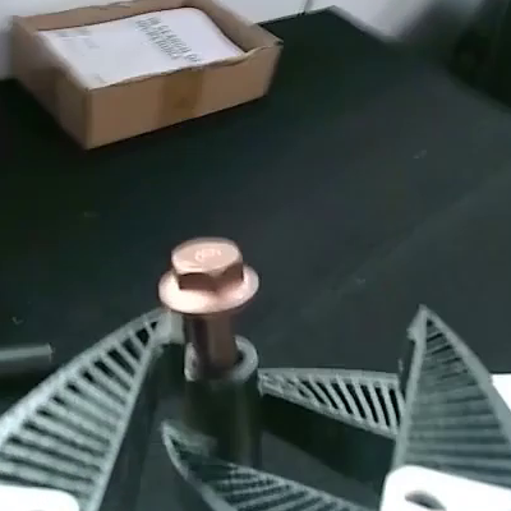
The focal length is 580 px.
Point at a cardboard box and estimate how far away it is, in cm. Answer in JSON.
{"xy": [110, 113], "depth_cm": 41.9}
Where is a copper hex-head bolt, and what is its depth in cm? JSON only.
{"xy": [210, 284], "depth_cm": 11.3}
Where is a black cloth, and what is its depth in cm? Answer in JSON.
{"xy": [377, 192], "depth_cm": 45.1}
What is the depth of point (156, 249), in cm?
37.1
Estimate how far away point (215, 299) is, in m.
0.112
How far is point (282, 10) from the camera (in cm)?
68.6
